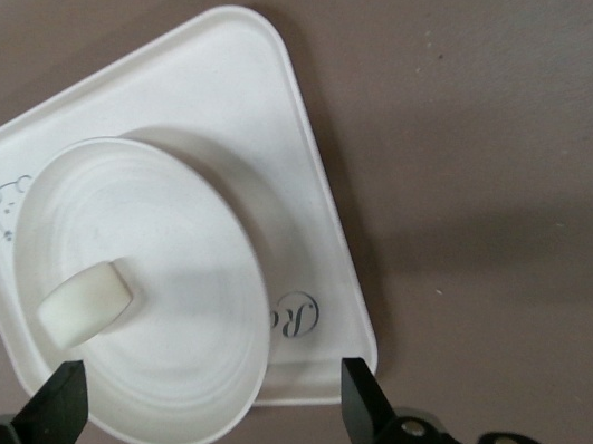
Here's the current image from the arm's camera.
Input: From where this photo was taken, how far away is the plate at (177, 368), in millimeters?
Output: about 295 mm
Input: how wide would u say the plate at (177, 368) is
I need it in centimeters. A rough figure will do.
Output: about 19 cm
